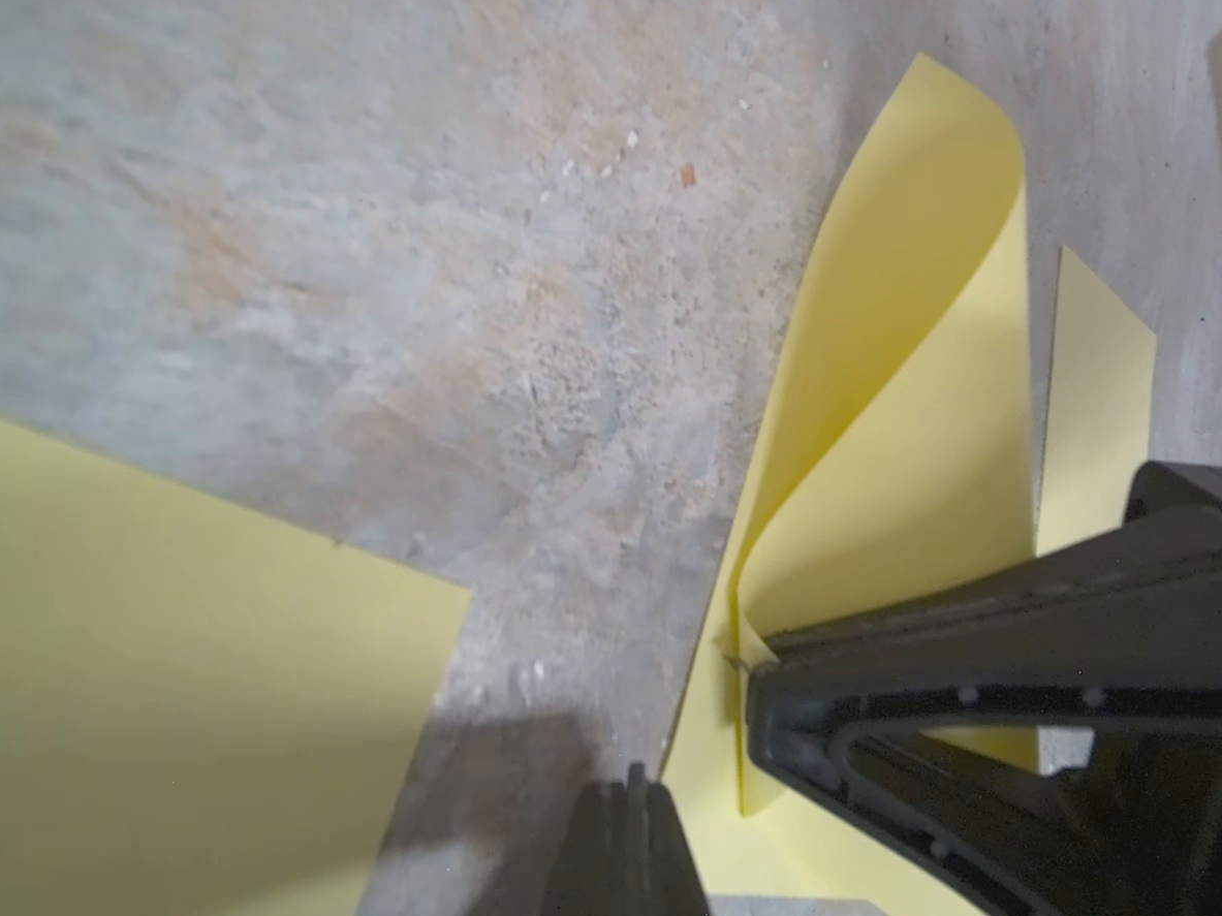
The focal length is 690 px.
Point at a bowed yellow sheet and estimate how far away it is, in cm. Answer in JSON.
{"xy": [883, 507], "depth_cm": 11.9}
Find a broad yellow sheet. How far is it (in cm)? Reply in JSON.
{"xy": [51, 701], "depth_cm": 5.4}
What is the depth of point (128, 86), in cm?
5.6
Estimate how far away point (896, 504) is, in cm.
11.9
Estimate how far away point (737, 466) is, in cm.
10.8
